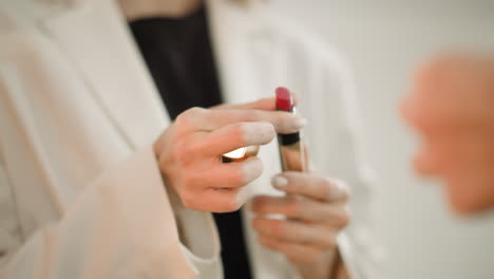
**How far away does the lipstick tube sit from the point where this was shot?
[1] 25.5 centimeters [2] 13.0 centimeters**
1

**Can you estimate how wide the lipstick tube actually is (centimetres)?**
1.7 centimeters

